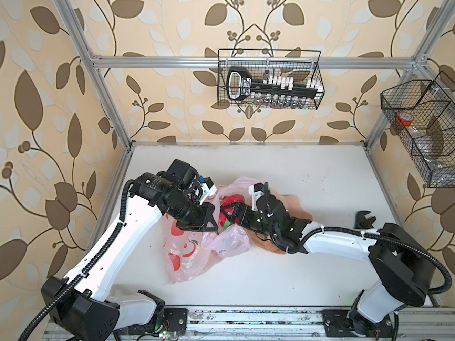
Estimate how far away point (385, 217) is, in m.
0.979
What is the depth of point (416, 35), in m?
0.872
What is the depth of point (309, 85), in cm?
83.3
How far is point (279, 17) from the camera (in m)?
0.831
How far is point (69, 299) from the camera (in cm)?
37.7
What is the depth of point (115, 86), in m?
1.031
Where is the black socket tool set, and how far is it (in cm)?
(271, 91), 85.9 cm
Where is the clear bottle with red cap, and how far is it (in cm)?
(405, 120), 82.0 cm
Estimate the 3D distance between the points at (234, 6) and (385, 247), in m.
0.800
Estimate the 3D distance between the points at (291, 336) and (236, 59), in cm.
91.9
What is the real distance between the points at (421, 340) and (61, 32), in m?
1.429
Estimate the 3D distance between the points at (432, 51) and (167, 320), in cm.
123.8
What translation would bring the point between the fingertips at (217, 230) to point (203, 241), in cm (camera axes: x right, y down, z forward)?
-3.6, 2.2, -2.6
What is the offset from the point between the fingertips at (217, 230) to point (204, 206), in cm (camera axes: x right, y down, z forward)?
-2.7, -7.5, -7.0
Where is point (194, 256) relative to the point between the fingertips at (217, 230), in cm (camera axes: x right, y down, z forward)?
-7.1, 8.9, 4.4
